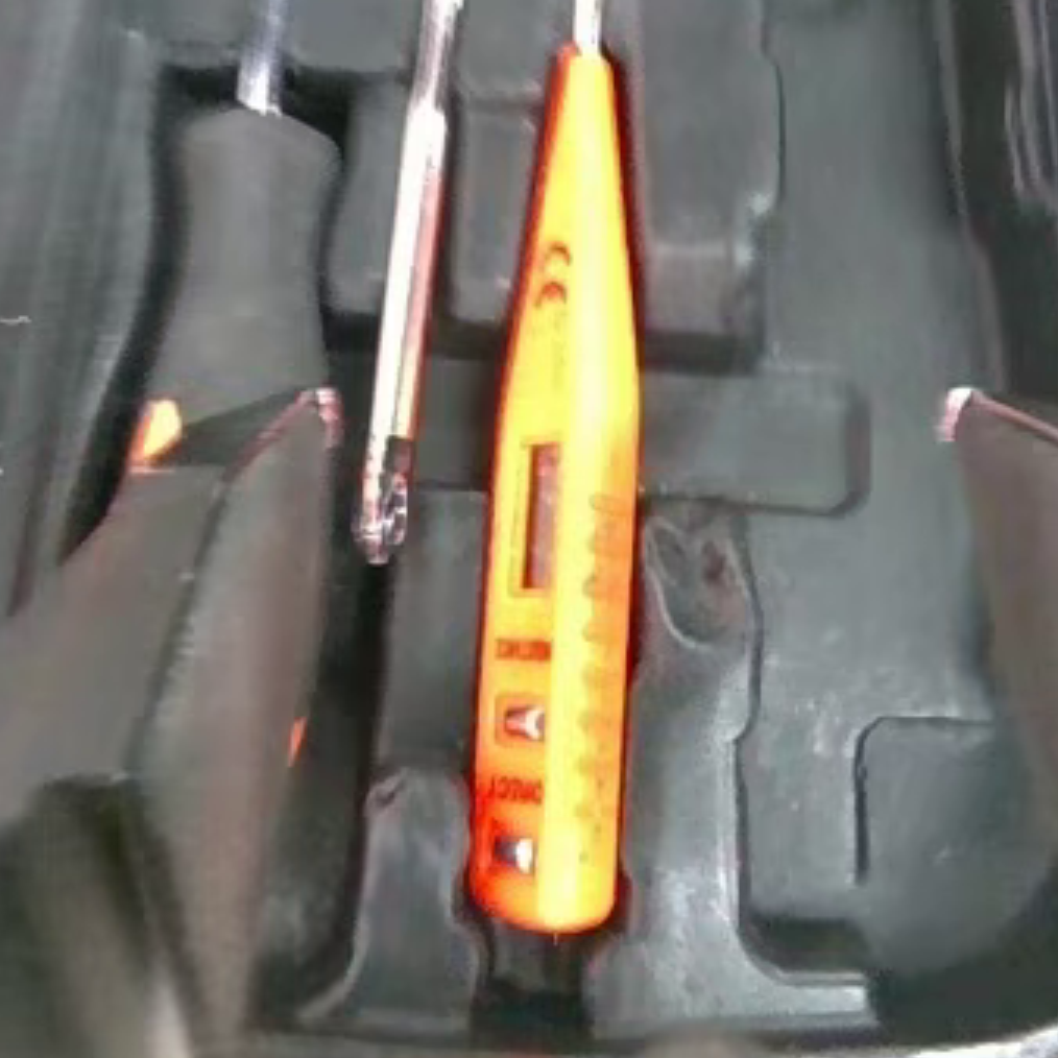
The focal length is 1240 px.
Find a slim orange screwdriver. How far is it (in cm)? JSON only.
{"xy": [568, 430], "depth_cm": 14.7}
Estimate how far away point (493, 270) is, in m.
0.16
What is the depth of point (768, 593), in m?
0.16
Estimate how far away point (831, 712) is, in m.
0.16
